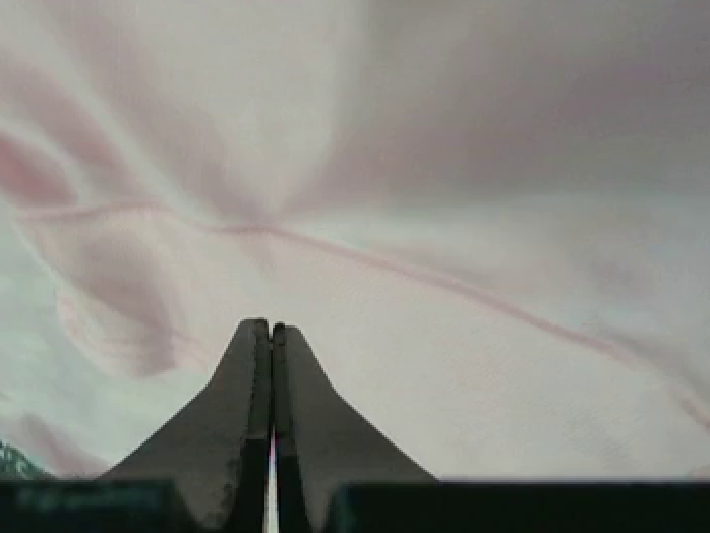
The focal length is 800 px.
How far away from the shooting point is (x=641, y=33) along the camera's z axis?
128 mm

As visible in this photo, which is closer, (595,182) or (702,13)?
(702,13)

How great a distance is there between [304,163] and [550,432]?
9.4cm

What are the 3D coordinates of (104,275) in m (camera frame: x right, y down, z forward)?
(-0.079, 0.003, 0.245)

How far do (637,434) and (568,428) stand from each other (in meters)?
0.02

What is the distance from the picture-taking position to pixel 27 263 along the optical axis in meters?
0.27

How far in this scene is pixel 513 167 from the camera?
0.16 meters

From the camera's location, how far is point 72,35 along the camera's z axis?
0.18 m

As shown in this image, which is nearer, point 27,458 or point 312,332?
point 312,332

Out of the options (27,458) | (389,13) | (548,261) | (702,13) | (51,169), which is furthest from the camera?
(27,458)

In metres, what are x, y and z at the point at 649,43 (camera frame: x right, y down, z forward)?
(0.046, -0.035, 0.128)

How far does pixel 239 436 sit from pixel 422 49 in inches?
3.31

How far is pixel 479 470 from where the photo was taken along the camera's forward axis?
0.23 metres

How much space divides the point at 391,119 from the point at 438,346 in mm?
68

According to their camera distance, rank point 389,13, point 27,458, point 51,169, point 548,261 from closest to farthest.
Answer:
point 389,13, point 548,261, point 51,169, point 27,458

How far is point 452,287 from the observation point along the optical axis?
186 millimetres

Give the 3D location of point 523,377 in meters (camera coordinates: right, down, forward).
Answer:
(0.040, 0.027, 0.198)

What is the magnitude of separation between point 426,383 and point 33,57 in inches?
5.18

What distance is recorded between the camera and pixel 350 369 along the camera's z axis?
225 millimetres

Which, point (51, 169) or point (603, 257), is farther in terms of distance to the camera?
point (51, 169)

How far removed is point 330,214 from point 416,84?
44 mm

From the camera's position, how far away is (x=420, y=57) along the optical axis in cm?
14.7

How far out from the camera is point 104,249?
237 mm
